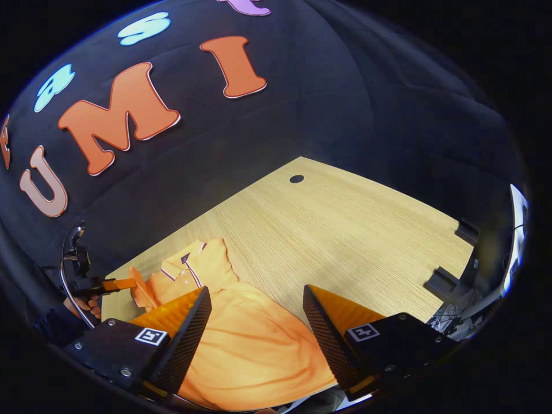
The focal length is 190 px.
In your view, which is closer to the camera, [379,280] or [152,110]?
[379,280]

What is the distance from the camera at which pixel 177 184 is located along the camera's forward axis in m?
0.559

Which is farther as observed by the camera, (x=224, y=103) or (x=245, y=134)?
(x=245, y=134)

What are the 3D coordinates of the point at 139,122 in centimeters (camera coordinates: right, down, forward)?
(-39.2, -29.5, 37.9)

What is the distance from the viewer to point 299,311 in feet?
0.938

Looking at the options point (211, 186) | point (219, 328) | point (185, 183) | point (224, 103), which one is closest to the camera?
point (219, 328)

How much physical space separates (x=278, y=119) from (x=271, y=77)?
0.196 m

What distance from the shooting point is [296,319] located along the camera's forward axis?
270mm

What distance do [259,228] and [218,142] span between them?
35.0 centimetres

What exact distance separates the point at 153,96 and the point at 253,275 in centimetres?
63.0

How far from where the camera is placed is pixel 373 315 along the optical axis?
3.29 inches

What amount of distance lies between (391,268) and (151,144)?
2.368 ft

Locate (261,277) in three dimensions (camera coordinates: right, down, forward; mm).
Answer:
(-29, 174, 374)

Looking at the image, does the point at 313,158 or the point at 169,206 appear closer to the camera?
the point at 169,206

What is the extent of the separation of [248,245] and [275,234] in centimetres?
8.0

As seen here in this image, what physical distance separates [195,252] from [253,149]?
0.453 meters

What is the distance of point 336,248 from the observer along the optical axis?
38.3 centimetres

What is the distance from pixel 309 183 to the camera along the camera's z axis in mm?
623

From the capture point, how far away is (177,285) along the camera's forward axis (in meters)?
0.391

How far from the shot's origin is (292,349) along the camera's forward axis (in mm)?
218

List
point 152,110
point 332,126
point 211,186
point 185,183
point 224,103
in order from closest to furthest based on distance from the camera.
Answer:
point 152,110
point 224,103
point 185,183
point 211,186
point 332,126

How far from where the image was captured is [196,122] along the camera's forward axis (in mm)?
481

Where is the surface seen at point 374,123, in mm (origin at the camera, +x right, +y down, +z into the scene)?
(432, -402, 630)
